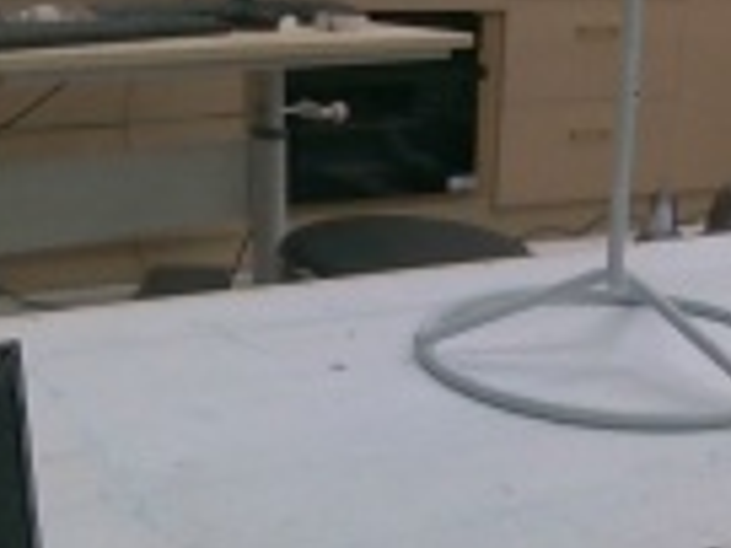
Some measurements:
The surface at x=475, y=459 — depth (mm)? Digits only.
325
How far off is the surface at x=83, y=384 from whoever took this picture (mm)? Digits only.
374
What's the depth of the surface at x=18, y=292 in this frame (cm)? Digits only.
272.7
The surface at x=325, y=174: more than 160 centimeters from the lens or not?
yes
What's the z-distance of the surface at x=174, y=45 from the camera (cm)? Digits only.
156.1
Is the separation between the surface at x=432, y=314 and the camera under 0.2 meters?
no
